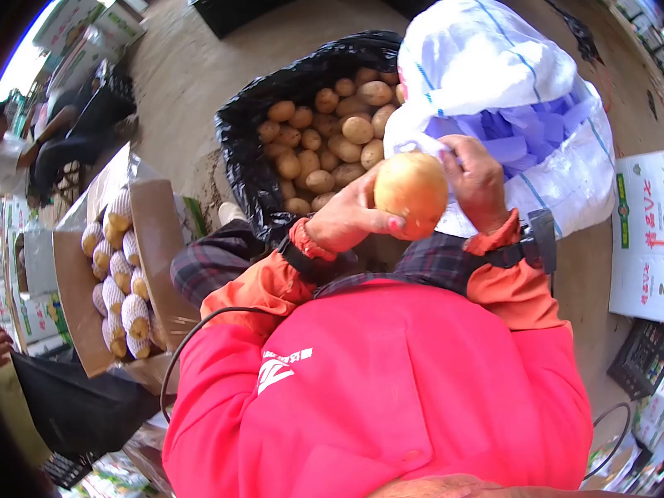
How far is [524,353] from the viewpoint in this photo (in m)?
0.183

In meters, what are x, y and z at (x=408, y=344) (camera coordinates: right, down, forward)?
(0.063, 0.079, 0.194)

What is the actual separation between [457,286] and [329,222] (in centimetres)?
27.8

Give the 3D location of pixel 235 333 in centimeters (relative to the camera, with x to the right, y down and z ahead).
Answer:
(-10.5, 9.0, 25.0)

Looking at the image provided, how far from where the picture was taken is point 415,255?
0.469m

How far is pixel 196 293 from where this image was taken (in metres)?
0.389

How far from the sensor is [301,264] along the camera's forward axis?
280mm

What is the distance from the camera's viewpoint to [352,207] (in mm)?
246

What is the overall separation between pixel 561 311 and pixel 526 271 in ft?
2.913

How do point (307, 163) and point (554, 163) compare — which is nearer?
point (554, 163)

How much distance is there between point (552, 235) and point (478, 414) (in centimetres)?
20.1

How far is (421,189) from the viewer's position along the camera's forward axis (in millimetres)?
197

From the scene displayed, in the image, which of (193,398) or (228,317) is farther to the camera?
(228,317)

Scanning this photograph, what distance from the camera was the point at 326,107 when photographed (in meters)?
0.641

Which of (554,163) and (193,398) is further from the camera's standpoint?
(554,163)

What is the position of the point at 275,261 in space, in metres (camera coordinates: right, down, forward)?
(-0.065, 0.014, 0.285)

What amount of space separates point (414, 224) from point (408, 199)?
0.027 m

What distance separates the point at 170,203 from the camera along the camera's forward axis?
1.920 feet

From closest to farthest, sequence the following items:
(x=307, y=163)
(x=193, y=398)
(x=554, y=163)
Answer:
(x=193, y=398)
(x=554, y=163)
(x=307, y=163)

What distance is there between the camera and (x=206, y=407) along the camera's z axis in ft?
0.530

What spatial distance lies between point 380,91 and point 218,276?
1.737 ft

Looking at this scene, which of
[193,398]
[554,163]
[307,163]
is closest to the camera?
[193,398]

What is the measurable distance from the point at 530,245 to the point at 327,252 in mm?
227
